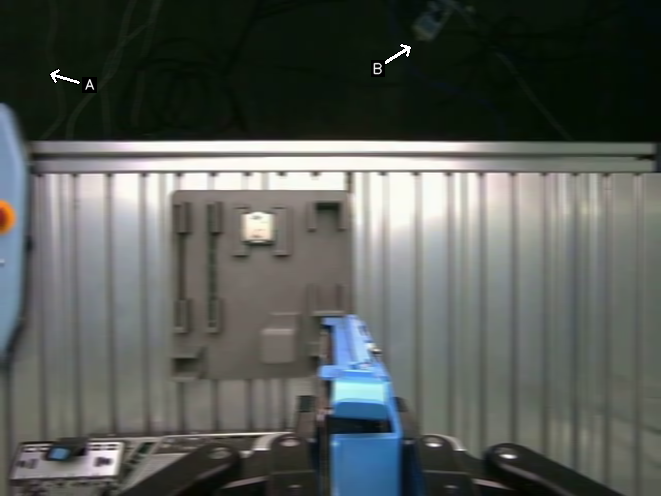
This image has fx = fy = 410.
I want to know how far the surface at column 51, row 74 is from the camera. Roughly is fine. 50 inches
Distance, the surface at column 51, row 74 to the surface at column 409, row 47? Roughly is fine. 45 inches
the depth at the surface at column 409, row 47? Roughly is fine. 51 inches
